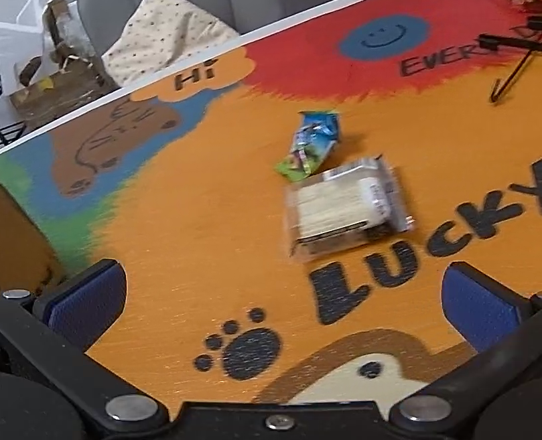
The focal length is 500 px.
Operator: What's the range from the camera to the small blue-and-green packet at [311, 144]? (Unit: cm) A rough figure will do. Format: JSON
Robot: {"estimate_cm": 37}
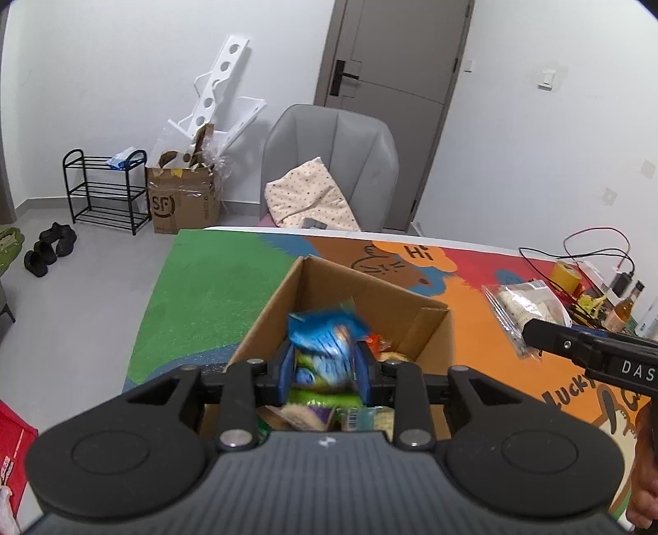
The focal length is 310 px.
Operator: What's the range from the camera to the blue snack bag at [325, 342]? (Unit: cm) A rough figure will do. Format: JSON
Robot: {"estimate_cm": 14}
